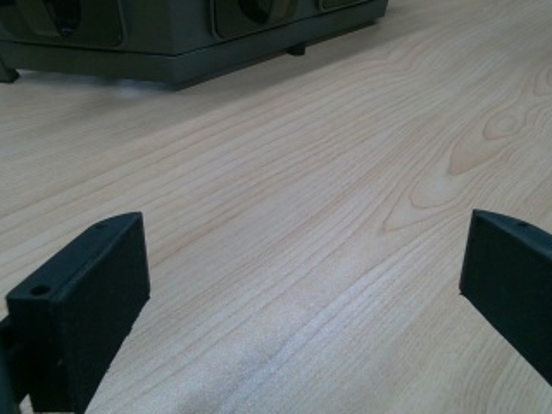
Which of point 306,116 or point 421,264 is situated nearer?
point 421,264

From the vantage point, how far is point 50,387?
0.206ft

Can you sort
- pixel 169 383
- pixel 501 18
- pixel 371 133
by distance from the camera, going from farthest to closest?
1. pixel 501 18
2. pixel 371 133
3. pixel 169 383

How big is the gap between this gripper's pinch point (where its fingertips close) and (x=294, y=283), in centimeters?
5.9

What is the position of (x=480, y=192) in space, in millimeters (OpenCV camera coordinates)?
(118, -9, 219)

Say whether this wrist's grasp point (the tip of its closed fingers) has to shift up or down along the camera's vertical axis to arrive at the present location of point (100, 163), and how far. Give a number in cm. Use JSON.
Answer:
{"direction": "up", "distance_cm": 3.3}

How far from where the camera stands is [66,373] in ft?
0.20

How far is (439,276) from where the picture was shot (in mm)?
175

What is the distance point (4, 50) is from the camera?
0.811 feet

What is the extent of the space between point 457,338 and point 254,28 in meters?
0.24

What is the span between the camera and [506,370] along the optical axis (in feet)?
0.48

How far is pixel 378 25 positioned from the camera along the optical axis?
397 millimetres

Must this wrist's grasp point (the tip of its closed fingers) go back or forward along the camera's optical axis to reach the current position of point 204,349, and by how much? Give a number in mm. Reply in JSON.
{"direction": "forward", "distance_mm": 28}

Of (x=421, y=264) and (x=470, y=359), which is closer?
(x=470, y=359)

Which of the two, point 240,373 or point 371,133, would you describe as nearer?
point 240,373

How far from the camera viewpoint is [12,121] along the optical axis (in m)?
0.24

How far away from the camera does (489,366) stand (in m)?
0.15

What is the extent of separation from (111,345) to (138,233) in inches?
1.03

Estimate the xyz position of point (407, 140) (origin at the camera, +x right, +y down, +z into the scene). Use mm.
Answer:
(88, -44, 252)

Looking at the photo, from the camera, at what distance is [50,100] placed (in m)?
0.26

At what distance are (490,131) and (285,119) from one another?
14.5 cm

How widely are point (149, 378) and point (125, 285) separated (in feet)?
0.22

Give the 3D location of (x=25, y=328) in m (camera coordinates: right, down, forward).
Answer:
(-0.041, 0.020, 0.060)

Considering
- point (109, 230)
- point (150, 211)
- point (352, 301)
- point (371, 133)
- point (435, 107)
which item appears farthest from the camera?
point (435, 107)

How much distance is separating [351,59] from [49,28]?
0.23 m

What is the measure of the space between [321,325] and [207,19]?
0.674 ft

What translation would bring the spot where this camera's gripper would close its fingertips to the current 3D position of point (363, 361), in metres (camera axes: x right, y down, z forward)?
(0.027, 0.052, 0.030)
